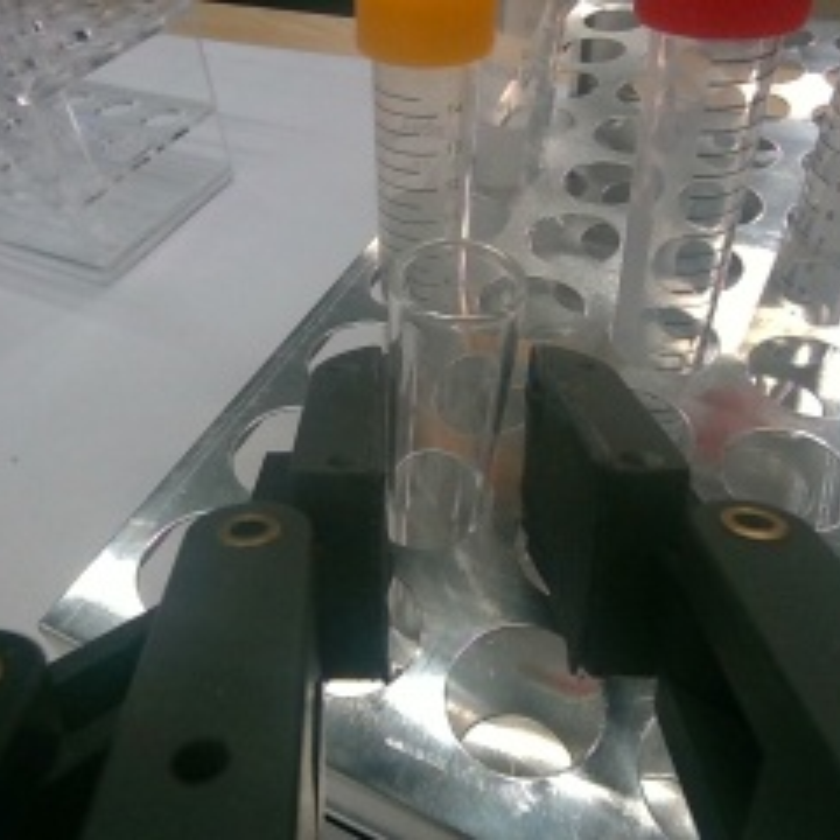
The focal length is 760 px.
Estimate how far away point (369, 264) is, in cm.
15.4
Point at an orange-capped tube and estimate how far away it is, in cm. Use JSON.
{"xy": [425, 43], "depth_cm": 10.7}
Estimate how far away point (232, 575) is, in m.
0.065
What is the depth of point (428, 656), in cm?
9.6
